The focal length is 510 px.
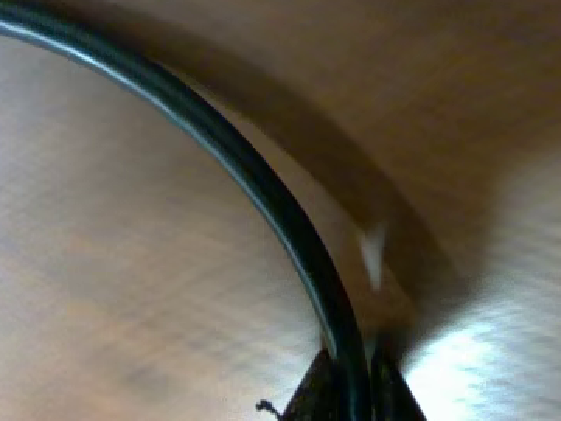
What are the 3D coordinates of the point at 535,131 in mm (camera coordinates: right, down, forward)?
(37, -12, 68)

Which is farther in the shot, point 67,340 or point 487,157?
point 67,340

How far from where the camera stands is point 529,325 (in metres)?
0.082

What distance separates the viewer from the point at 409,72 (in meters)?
0.069

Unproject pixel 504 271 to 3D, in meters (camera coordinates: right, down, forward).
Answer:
(0.037, 0.010, 0.079)

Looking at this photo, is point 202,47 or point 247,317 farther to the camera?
point 247,317

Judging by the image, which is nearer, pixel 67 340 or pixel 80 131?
pixel 80 131

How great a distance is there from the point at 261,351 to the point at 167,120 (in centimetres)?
4.7

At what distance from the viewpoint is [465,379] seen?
91 millimetres

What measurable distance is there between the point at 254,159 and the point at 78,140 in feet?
0.100

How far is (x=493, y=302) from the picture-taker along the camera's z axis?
3.24 inches

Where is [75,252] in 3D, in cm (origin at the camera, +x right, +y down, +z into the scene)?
(-3.7, 0.8, 9.8)

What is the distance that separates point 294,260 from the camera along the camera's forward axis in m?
0.082

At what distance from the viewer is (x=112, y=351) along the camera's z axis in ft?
0.354

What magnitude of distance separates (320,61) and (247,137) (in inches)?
0.66

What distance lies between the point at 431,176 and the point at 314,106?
21mm

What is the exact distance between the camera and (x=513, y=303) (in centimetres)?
8.1

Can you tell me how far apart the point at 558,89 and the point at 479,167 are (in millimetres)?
16

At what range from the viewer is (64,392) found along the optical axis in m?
0.117

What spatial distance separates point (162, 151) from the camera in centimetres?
8.5
